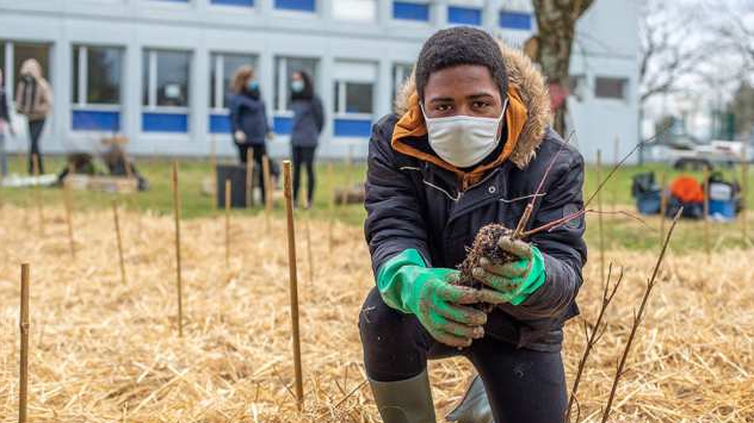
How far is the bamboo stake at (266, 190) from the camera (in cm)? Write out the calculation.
Edge pixels: (266, 155), (266, 234)
Actual span ≈ 37.1 cm
Span in the image = 234 − 155 = 79 px
Focal length ≈ 930 px
Distance from the camera = focal length × actual span / span in the image = 930 × 37.1 / 79 = 436.7 cm
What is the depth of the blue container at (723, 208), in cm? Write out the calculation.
Edge pixels: (708, 210), (736, 210)
Actual span ≈ 23.5 cm
Span in the image = 736 − 708 = 28 px
Distance from the camera = focal length × actual span / span in the image = 930 × 23.5 / 28 = 780.5 cm
